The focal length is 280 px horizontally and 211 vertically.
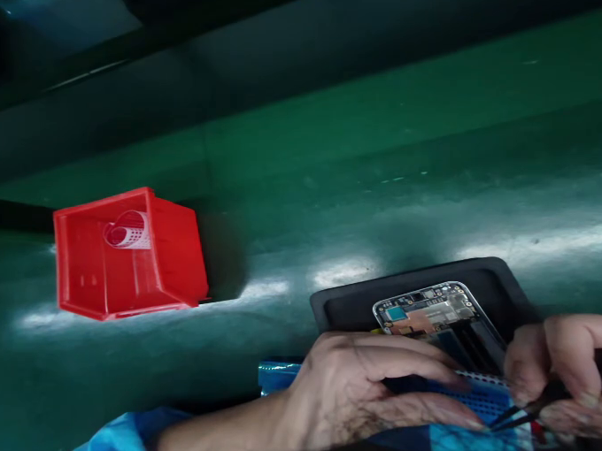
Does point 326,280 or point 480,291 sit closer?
point 480,291

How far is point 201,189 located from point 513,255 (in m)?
0.319

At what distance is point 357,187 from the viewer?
0.873 feet

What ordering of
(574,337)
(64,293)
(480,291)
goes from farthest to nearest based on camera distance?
(64,293) → (480,291) → (574,337)

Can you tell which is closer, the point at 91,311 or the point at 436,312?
the point at 436,312

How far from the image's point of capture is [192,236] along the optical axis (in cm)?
29.4

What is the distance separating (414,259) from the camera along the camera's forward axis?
0.238 metres

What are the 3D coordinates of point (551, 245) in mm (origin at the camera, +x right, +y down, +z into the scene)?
(198, 21, 209)

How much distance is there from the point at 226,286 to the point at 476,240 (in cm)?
24.1

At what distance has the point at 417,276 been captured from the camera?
21.8cm

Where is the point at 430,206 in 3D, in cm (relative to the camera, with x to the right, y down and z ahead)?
(11.5, -2.2, 24.2)

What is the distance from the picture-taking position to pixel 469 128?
24.6cm

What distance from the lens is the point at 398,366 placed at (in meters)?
0.157

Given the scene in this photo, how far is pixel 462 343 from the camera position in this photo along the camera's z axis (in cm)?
20.2

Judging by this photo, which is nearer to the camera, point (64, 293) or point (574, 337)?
point (574, 337)

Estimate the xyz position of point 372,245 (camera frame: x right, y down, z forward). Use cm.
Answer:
(6.6, 2.4, 25.0)

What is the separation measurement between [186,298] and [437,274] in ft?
0.698

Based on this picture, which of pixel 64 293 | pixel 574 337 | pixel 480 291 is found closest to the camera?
pixel 574 337

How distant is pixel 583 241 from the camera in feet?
0.667

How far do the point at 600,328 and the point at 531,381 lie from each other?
48 millimetres

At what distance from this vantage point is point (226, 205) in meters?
0.308

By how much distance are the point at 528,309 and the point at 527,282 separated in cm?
3.3

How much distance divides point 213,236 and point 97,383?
0.240 metres
